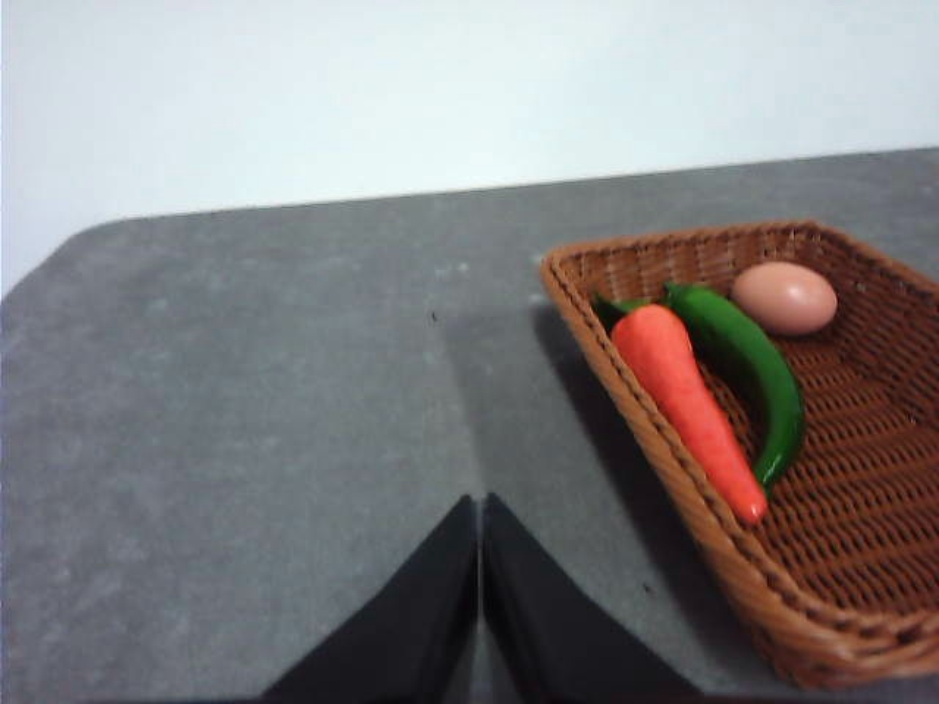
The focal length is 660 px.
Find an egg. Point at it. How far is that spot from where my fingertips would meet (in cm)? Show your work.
Where the fingertips would meet: at (485, 512), depth ≈ 12.3 cm
Egg: at (784, 297), depth ≈ 39.3 cm
Ahead = object depth - fingertip depth = 39.3 - 12.3 = 27.0 cm
Right of the fingertips ≈ 17.7 cm
Down from the fingertips ≈ -6.2 cm
Straight-line distance = sqrt(ahead^2 + right^2 + down^2) = sqrt(27.0^2 + 17.7^2 + (-6.2)^2) = 32.9 cm
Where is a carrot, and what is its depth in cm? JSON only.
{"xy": [682, 399], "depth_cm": 31.6}
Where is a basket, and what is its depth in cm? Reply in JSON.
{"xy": [646, 440], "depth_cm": 26.1}
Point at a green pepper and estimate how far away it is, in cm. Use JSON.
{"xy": [751, 370], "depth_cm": 34.5}
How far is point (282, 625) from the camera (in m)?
0.27
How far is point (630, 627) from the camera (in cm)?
26.2
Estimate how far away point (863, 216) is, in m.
0.61
